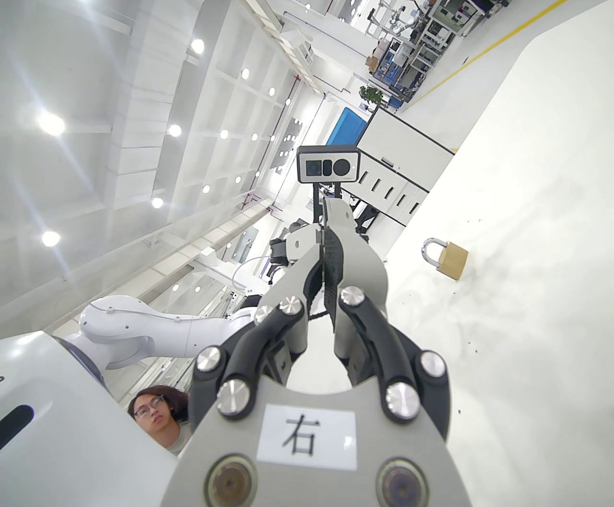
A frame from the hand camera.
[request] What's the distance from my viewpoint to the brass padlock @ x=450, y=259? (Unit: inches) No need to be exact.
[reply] 12 inches
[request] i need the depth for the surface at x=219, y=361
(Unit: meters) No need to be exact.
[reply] 0.07 meters
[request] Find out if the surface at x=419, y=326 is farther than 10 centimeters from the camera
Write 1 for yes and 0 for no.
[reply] 1
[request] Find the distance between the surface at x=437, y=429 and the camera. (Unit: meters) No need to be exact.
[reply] 0.06 meters
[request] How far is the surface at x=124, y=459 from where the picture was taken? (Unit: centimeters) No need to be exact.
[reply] 28 centimeters
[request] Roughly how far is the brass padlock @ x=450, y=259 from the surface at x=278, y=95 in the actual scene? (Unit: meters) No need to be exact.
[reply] 6.81 meters
